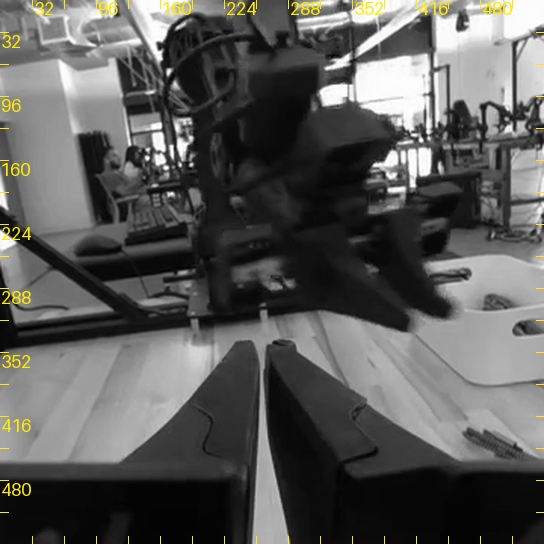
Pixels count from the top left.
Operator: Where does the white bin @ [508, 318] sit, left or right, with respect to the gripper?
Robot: right
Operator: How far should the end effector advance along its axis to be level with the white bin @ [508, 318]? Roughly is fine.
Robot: 0.32 meters
